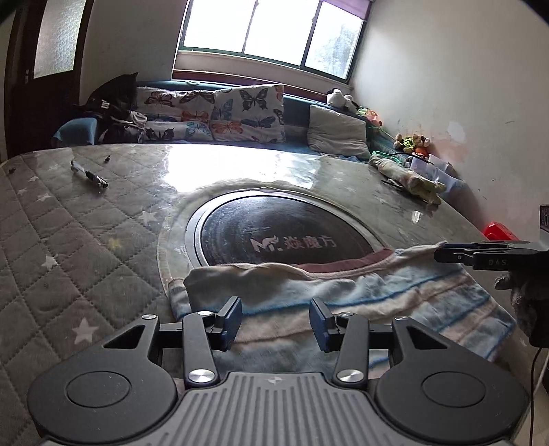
> Point x=222, y=224 is how far from the camera?
1: 17 centimeters
2: 31 centimeters
2
> The grey quilted star-print table cover @ x=69, y=247 is how far from the camera?
1: 11 centimeters
2: 3 centimeters
3: 21 centimeters
4: 6 centimeters
3
> Point x=402, y=281 is how far from the camera?
1: 43 centimeters
2: 28 centimeters
2
> Point x=379, y=196 is how far from the camera?
1: 249 centimeters
2: 114 centimeters
3: 52 centimeters
3
